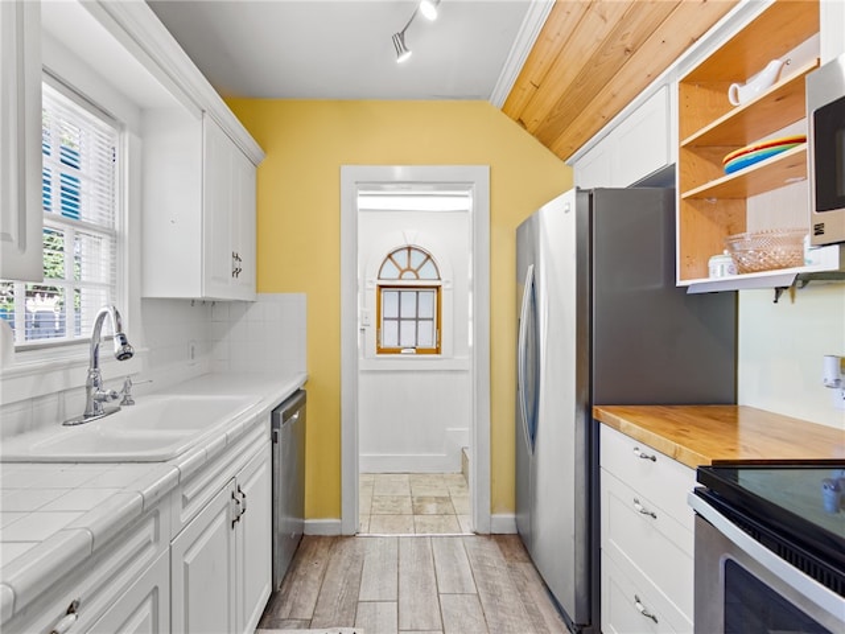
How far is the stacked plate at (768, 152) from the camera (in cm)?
144.6
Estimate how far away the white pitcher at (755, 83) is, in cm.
145.2
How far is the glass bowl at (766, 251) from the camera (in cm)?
148.4
